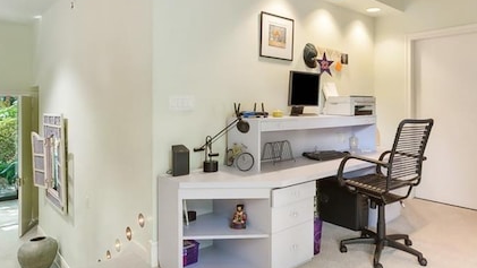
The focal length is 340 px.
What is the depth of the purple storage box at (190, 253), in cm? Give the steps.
Opposite edges: (190, 239), (190, 265)
Real size ≈ 18.3 cm
Size in pixels = 265 − 239 = 26 px
Distance from the camera = focal length × real size ÷ size in pixels = 340 × 18.3 ÷ 26 = 239.3 cm
